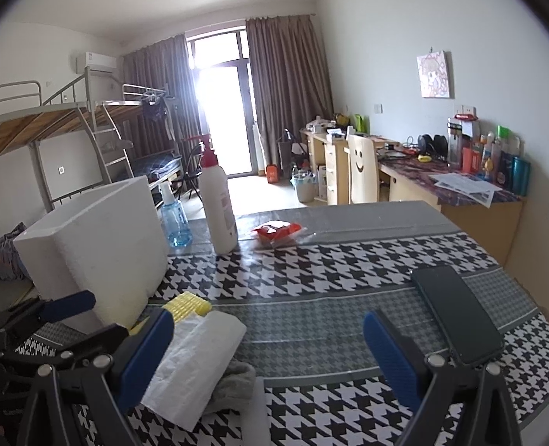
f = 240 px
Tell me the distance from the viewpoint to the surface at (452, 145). The surface at (452, 145) appears at a camera distance of 84.7 centimeters.
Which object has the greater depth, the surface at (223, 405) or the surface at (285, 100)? Comparing the surface at (223, 405) with the surface at (285, 100), the object at greater depth is the surface at (285, 100).
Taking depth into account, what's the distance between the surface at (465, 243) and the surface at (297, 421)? Between the surface at (465, 243) and the surface at (297, 421), the distance is 40.9 centimeters.
